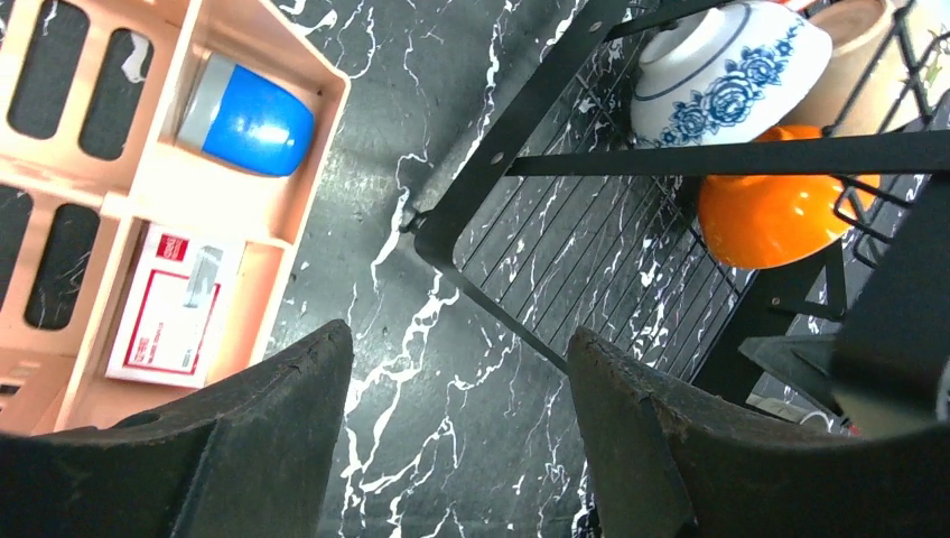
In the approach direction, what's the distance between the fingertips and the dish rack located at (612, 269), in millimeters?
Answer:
about 163 millimeters
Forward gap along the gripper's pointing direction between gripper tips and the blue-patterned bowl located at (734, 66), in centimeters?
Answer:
about 16.5 centimeters
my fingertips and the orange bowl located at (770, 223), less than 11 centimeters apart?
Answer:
no
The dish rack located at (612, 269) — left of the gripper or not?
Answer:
no
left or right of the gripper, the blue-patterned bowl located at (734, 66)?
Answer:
right
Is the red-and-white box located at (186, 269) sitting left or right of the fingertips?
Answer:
left
